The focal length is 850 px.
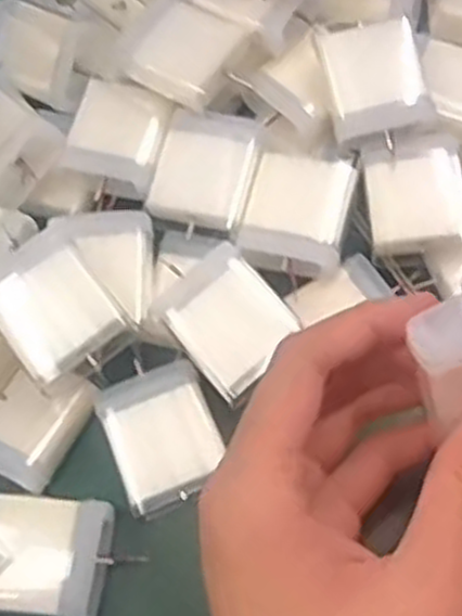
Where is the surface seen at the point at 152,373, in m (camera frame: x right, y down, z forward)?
(-0.031, 0.026, 0.341)

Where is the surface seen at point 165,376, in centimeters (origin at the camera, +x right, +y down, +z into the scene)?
(-2.5, 2.7, 33.7)

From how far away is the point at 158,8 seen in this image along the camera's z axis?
0.366 m

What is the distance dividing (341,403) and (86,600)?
0.118 metres

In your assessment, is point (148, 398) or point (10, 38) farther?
point (10, 38)

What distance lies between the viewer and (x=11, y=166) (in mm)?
360

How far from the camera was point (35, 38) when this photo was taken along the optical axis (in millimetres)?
404

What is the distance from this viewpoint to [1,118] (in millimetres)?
380

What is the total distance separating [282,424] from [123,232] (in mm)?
128

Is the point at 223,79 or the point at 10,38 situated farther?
the point at 10,38

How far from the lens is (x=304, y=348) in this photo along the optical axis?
0.250m

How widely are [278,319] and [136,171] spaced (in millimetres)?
90

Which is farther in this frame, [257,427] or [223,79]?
[223,79]

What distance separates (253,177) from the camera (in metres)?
0.352

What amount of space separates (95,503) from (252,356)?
0.265ft

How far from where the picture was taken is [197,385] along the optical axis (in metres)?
0.335

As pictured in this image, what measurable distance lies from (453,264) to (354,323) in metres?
0.111

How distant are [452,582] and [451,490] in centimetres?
2.6

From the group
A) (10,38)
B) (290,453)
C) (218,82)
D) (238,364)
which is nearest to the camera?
(290,453)

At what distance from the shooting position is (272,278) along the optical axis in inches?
13.57

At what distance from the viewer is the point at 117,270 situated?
0.334 metres

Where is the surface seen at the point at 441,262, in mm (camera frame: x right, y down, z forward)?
(88, -19, 347)

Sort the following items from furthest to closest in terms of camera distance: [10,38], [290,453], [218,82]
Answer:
[10,38], [218,82], [290,453]
